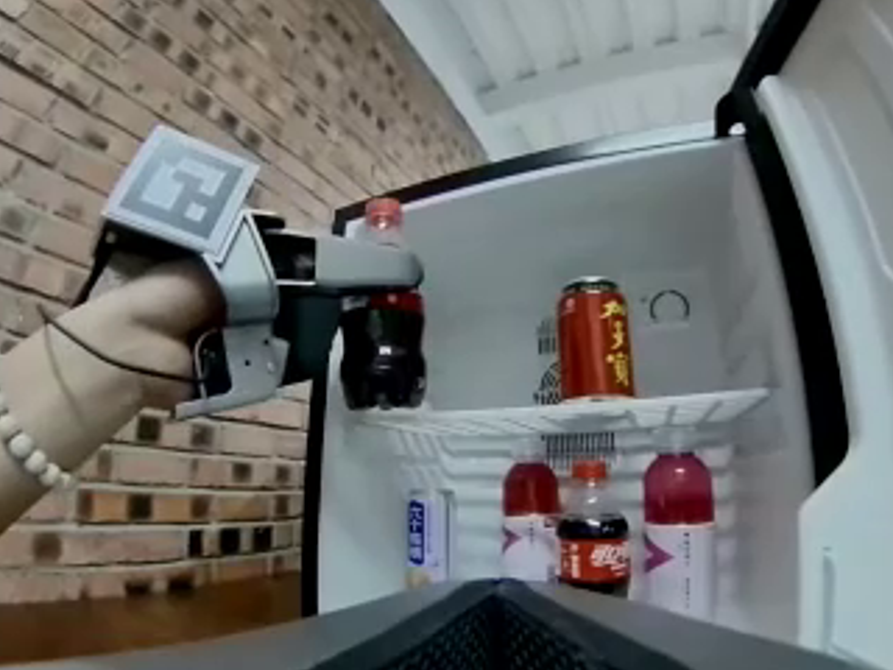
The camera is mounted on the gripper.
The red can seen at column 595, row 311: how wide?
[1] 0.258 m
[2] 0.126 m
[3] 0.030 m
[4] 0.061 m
[4] 0.061 m

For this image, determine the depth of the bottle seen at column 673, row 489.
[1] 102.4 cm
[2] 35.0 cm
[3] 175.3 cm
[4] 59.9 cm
[2] 35.0 cm

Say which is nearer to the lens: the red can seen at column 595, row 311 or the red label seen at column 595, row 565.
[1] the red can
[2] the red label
[2] the red label

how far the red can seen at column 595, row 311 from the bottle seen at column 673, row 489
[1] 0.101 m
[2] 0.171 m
[2] 0.171 m

